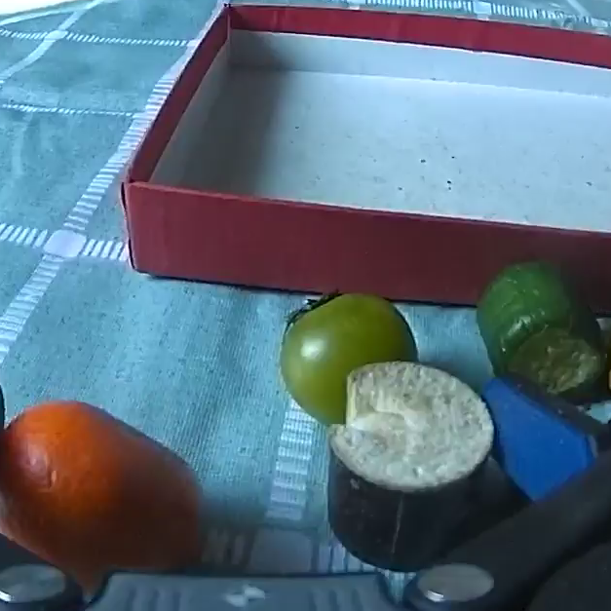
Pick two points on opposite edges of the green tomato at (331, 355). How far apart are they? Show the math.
Actual size ≈ 3.3 cm
Edge pixels: (289, 392), (392, 305)
Apparent size = √((392 - 289)² + (392 - 305)²) = 135 px
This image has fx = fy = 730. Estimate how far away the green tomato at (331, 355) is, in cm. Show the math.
Distance from the camera = focal length × actual size / apparent size = 730 × 3.3 / 135 = 17.8 cm
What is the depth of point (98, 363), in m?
0.198
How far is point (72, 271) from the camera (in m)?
0.235
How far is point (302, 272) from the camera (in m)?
0.217
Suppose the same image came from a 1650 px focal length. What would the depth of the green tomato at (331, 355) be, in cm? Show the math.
Distance from the camera = focal length × actual size / apparent size = 1650 × 3.3 / 135 = 40.3 cm
